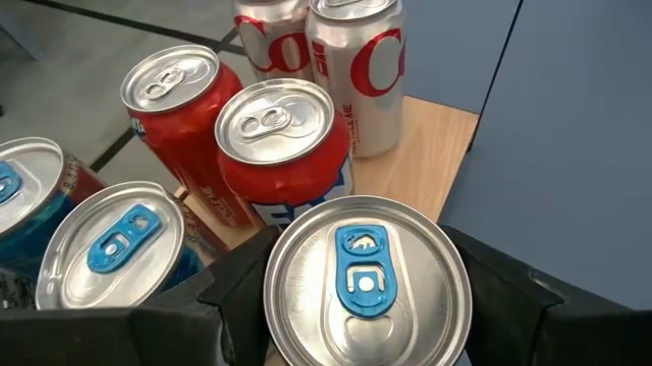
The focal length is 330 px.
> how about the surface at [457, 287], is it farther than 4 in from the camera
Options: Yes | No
No
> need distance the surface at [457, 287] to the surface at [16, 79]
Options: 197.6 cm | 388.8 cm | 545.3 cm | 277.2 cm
277.2 cm
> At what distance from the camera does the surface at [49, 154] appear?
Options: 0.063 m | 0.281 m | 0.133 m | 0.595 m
0.133 m
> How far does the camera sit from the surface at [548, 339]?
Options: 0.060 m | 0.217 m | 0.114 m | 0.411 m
0.060 m
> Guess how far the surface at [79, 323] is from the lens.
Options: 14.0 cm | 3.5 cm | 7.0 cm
3.5 cm
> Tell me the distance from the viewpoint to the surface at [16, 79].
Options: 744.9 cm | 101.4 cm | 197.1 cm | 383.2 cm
197.1 cm
